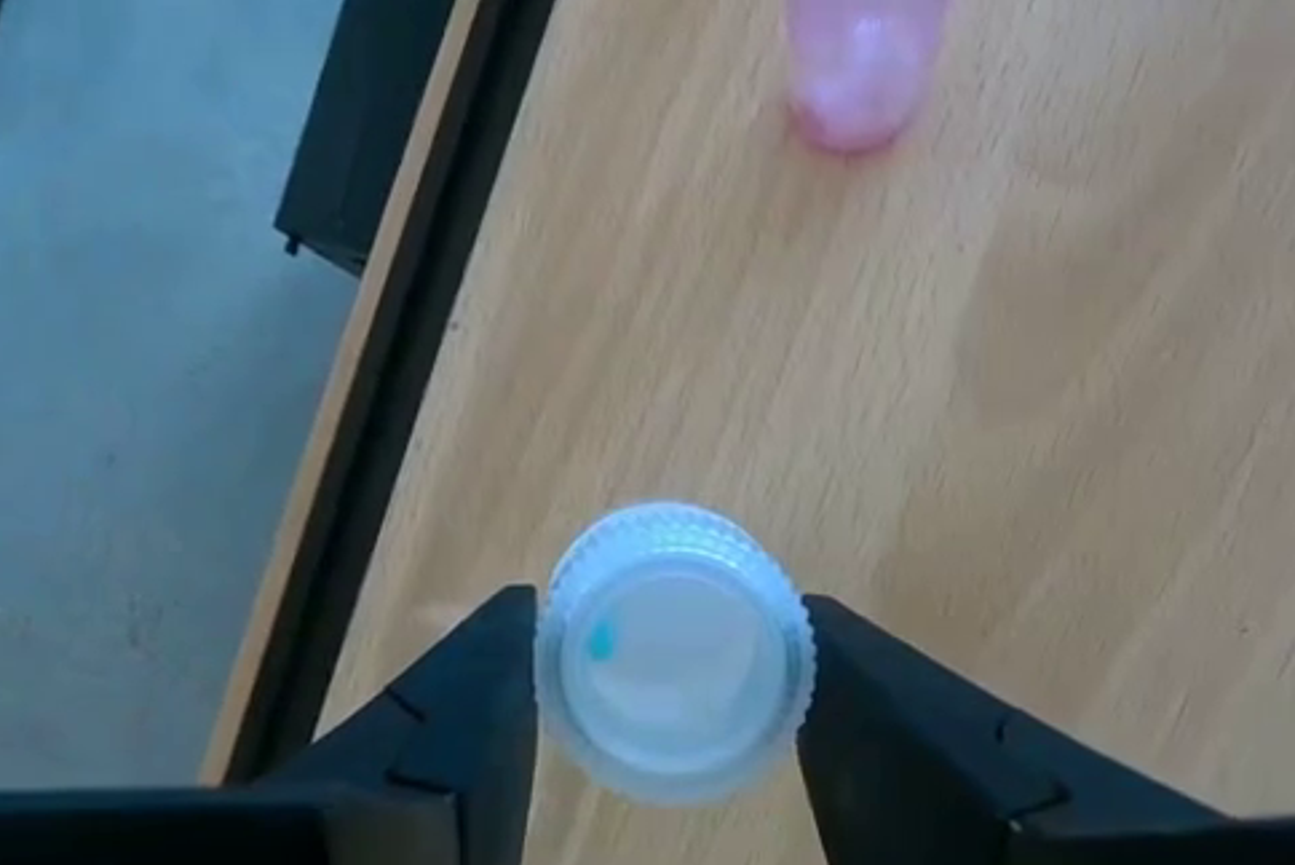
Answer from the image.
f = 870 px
gripper aperture needed for the white bottle in centimeters? No need to be exact. Digits only.
Answer: 3
closer one? the white bottle / the shelf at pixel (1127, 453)
Answer: white bottle
